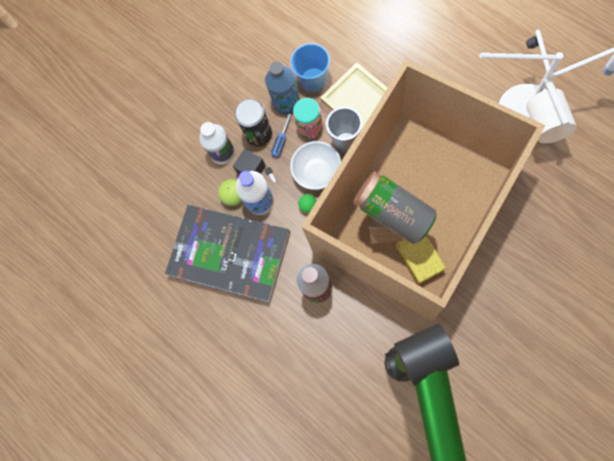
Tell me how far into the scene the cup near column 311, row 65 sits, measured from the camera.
Measured from the camera, the cup near column 311, row 65 is 1.4 m away.

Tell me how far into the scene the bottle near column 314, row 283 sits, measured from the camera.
Measured from the camera, the bottle near column 314, row 283 is 1.1 m away.

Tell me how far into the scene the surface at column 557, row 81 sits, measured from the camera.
Measured from the camera, the surface at column 557, row 81 is 1.3 m away.

